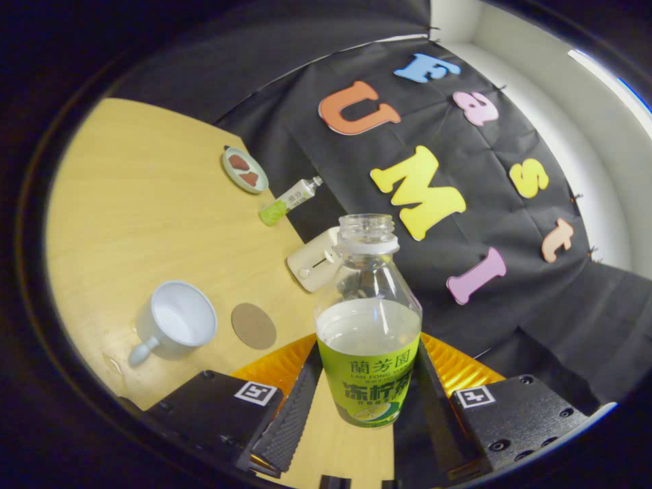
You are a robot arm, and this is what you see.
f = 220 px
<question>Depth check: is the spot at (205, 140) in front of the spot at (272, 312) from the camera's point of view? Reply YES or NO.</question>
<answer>NO</answer>
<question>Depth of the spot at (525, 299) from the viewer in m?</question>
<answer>0.671 meters</answer>
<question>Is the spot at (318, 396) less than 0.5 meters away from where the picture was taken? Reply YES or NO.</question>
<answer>YES</answer>
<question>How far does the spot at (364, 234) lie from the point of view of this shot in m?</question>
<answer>0.107 meters</answer>
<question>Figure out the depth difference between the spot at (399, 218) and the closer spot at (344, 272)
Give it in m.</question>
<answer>0.675 meters</answer>
